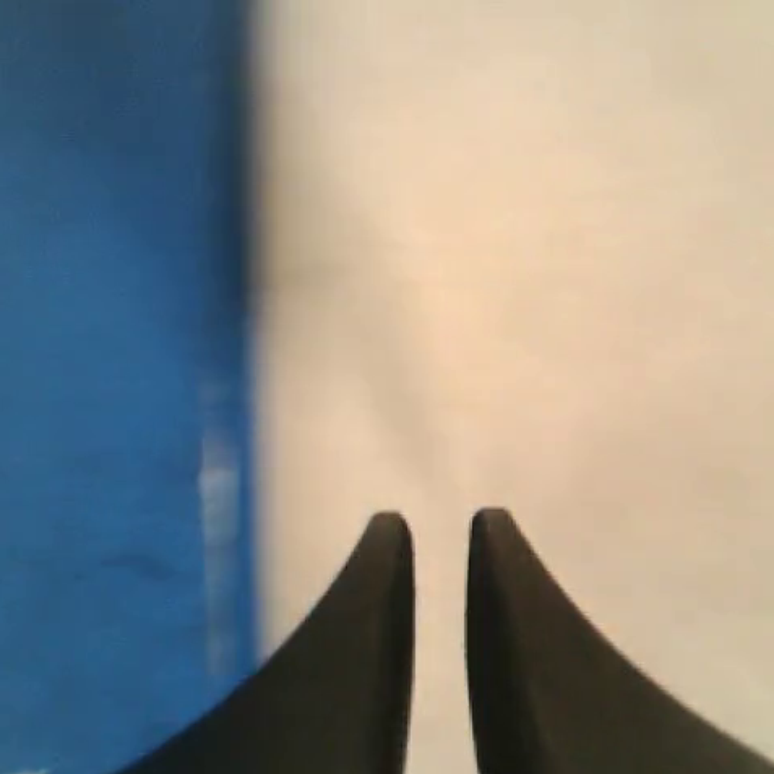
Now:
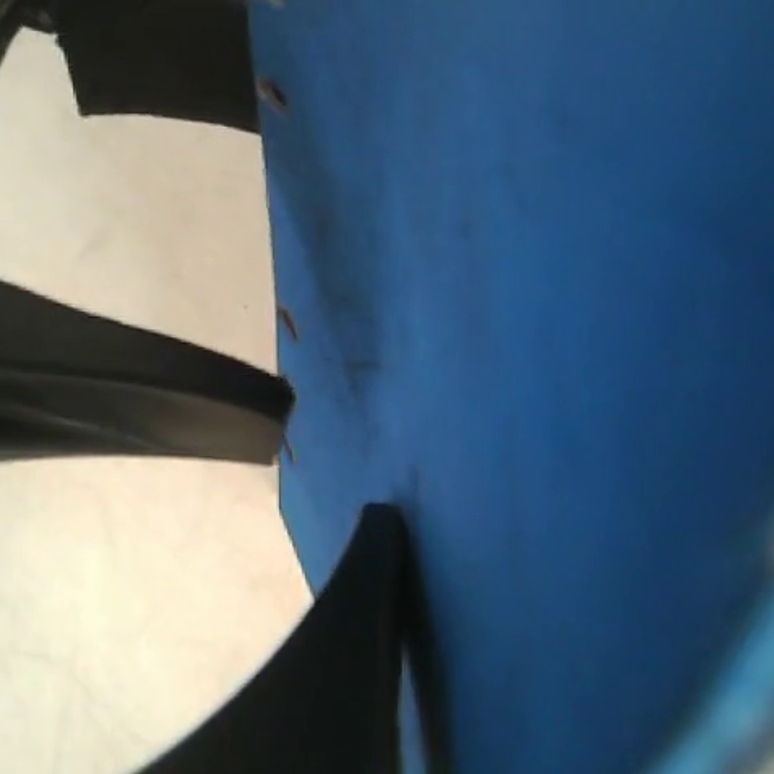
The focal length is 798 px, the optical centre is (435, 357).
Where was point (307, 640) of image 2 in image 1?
on the gripper
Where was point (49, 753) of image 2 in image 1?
out of view
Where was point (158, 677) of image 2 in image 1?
out of view
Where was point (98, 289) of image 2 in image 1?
[345, 457]
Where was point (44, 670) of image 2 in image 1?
out of view
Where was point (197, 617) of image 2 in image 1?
out of view
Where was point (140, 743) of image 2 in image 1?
out of view
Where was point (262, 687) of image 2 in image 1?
on the gripper
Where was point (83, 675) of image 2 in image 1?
out of view
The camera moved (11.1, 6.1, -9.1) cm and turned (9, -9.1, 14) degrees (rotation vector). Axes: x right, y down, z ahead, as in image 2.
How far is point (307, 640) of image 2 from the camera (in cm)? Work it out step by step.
Same point in image 1: it moves with the camera, so can't triangulate
Depth by eye ~ 8.2 cm
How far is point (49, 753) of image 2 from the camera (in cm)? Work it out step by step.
Same point in image 1: out of view, so can't triangulate
Depth by eye ~ 26.1 cm
